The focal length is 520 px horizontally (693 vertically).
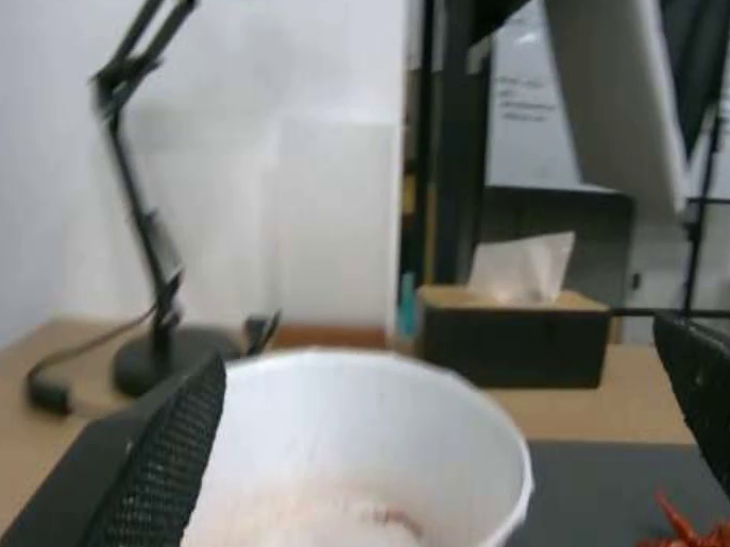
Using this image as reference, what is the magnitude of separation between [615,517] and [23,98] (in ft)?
2.789

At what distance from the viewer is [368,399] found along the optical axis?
0.435m

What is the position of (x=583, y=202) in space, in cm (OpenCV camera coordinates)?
(113.8, -27.5, 264.0)

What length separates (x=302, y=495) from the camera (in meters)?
0.413

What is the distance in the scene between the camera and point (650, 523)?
0.412m

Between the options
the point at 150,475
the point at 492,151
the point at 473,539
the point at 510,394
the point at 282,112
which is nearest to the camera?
the point at 150,475

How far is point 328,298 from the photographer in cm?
77.8

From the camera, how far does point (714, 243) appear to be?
2.689 metres

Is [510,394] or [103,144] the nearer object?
[510,394]

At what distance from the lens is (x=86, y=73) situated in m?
0.761

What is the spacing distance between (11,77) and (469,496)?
2.536 feet

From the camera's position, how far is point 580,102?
1.142m

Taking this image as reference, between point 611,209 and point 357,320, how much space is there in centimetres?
229.8

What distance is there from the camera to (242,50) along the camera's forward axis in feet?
2.463

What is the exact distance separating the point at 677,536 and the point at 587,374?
0.250 metres

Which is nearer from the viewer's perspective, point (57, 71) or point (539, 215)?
point (57, 71)

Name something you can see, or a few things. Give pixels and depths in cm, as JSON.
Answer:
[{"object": "container", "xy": [340, 512], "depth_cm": 40.6}]

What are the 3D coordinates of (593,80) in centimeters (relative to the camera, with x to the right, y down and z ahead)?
(47.0, -29.7, 105.0)
